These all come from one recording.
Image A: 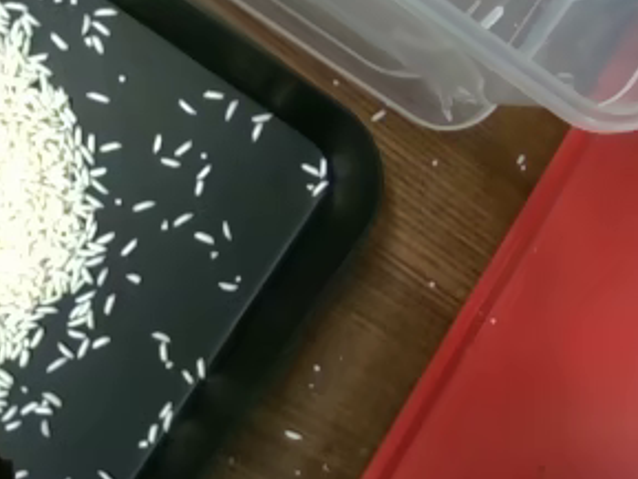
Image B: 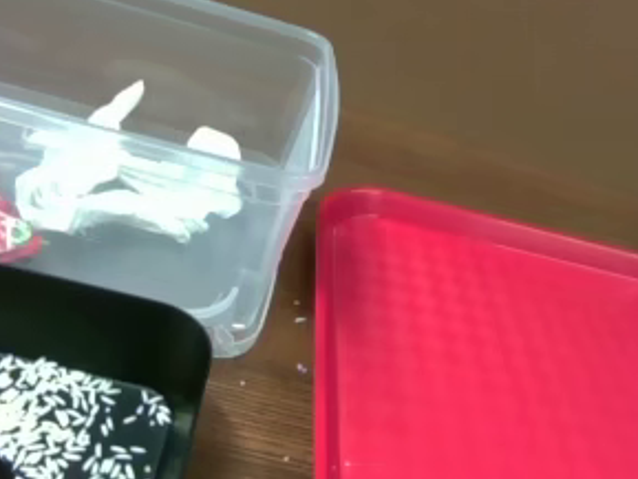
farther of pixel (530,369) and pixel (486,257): Pixel (486,257)
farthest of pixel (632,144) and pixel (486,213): Pixel (632,144)
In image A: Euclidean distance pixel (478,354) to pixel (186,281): 4.2 in
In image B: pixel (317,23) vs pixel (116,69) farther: Pixel (317,23)
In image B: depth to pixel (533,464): 13.2 in
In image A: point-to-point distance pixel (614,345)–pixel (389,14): 5.8 in
